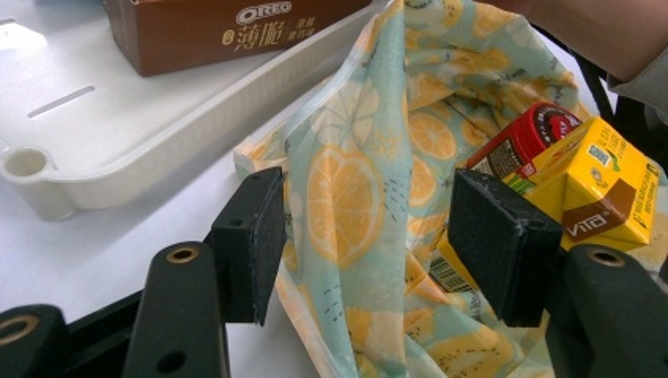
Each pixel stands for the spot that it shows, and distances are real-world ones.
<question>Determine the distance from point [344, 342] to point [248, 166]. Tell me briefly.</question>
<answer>Around 10.1 cm, point to point.</answer>
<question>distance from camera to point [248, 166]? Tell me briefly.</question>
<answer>Roughly 17.6 cm from the viewpoint.</answer>
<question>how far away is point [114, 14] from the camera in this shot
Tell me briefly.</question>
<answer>Around 19.7 cm.</answer>
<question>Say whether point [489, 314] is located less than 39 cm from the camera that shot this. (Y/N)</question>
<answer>Y</answer>
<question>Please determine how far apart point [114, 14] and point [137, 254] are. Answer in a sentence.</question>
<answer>It comes to 14.1 cm.</answer>
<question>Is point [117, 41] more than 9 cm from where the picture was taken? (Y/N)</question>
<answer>Y</answer>
